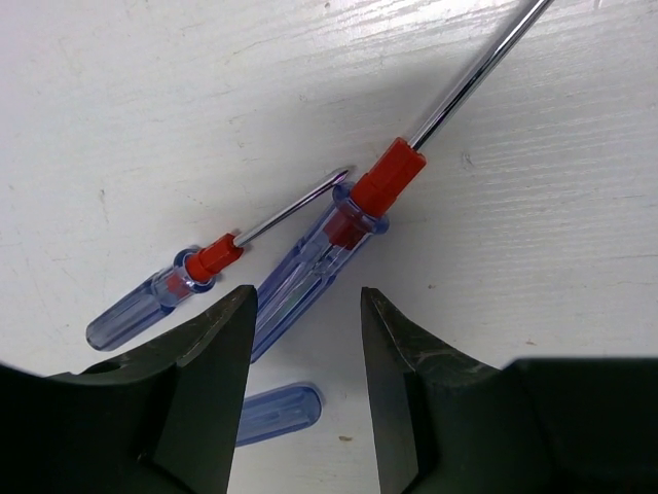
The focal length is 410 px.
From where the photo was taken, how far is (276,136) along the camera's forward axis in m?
0.15

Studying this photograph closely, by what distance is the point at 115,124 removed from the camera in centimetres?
16.3

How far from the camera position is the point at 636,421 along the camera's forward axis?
31 mm

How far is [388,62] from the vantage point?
5.20 inches

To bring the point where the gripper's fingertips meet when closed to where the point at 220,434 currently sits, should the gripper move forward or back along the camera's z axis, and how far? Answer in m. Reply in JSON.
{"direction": "back", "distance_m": 0.046}

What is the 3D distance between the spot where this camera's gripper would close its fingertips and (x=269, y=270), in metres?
0.03

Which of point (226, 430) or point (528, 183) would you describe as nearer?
point (226, 430)

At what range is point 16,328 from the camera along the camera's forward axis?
9.14 inches

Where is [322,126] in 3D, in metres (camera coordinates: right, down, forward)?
(0.000, -0.045, 0.146)

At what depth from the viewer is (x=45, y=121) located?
0.557 feet

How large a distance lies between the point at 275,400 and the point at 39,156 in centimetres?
15.6

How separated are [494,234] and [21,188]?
8.27 inches

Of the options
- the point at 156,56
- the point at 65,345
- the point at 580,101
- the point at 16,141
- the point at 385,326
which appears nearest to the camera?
the point at 385,326

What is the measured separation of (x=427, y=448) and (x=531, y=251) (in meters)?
0.11

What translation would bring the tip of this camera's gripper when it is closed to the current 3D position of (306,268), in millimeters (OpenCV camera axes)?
(0, -10, 4)

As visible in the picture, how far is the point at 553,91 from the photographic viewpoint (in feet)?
0.41

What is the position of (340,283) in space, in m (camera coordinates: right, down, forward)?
(0.008, 0.014, 0.172)

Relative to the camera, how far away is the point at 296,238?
167 millimetres

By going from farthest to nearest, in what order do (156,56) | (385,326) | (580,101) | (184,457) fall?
(156,56) > (580,101) > (385,326) > (184,457)

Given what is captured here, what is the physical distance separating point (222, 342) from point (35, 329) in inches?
7.37

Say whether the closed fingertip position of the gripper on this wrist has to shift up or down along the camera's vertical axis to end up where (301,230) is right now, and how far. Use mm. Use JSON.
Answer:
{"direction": "up", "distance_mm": 25}

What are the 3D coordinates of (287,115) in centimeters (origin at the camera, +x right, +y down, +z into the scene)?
(-1.2, -4.9, 14.7)

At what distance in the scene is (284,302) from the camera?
16.3cm

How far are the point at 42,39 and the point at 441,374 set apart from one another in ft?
0.61

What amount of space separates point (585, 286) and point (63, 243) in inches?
9.08

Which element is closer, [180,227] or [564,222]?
[564,222]

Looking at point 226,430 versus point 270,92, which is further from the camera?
point 270,92
